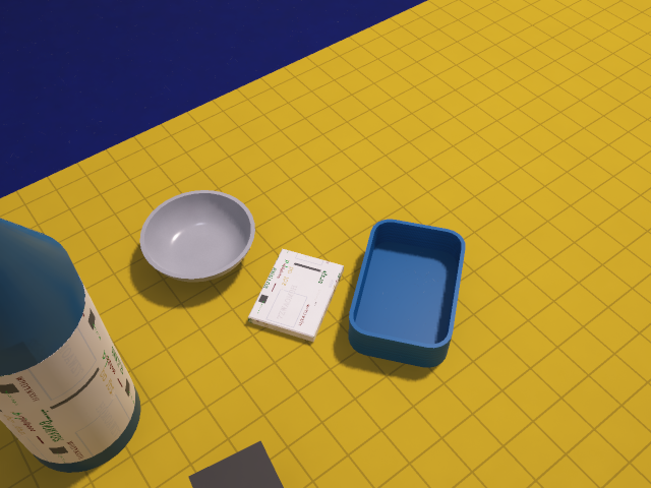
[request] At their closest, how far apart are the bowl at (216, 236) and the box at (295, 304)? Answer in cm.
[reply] 2.1 centimeters.
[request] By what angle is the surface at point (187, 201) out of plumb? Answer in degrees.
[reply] 24°.
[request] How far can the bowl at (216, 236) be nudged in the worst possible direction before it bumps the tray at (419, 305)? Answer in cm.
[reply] 7.9 centimeters.
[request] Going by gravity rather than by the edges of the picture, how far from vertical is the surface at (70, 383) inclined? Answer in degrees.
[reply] 0°.
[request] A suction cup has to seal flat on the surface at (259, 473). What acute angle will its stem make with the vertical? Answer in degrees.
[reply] 0°.
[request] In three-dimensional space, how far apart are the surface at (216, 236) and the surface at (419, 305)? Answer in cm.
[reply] 15.9 centimeters.
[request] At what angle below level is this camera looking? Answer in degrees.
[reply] 52°.
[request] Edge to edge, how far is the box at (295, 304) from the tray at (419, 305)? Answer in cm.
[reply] 1.5 centimeters.
